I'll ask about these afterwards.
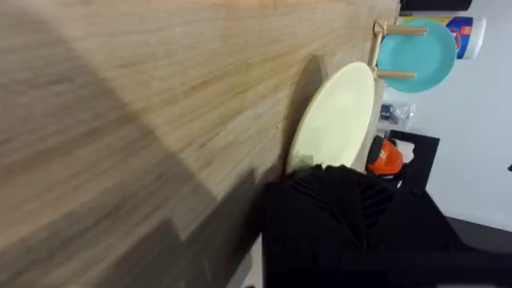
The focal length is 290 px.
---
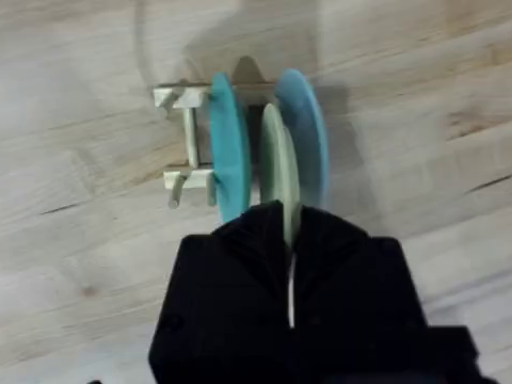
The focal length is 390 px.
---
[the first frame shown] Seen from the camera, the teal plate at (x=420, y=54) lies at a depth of 18.3 inches.
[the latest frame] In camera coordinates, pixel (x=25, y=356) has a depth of 15.6 inches.
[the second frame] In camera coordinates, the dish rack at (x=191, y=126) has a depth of 12.7 inches.
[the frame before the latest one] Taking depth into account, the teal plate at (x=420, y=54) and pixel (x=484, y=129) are 80.2 inches apart.
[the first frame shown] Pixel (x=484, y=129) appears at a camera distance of 79.1 inches.
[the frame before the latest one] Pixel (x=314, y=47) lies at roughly 7.8 inches from the camera.
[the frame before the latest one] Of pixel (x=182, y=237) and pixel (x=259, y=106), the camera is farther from pixel (x=259, y=106).
